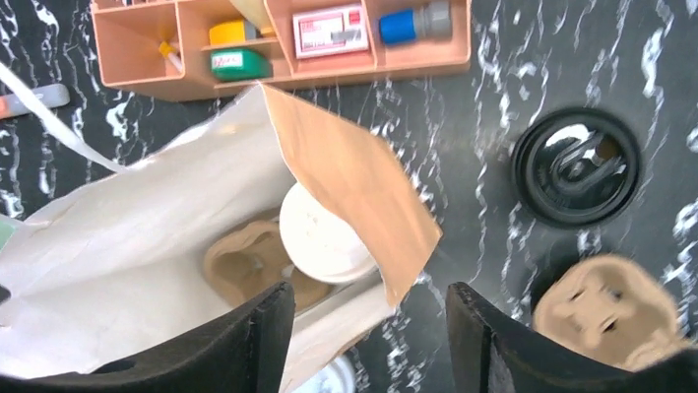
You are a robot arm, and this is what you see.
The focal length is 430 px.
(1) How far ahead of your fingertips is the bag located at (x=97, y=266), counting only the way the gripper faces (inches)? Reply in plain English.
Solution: The approach-axis offset between the TCP and the bag located at (x=97, y=266) is 3.4 in.
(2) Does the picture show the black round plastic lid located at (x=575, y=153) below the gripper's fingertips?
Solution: No.
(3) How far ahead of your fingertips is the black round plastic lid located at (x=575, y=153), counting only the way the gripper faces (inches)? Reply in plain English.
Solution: The approach-axis offset between the TCP and the black round plastic lid located at (x=575, y=153) is 5.8 in.
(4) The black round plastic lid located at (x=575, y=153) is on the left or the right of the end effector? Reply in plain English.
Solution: Relative to the end effector, the black round plastic lid located at (x=575, y=153) falls on the right.
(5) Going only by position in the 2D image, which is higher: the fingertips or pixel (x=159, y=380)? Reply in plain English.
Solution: The fingertips are higher in the 2D image.
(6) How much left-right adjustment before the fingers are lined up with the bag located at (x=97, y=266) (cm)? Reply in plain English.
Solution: The arm's lateral step to align the jaws with the bag located at (x=97, y=266) is 18.4 cm to the left.
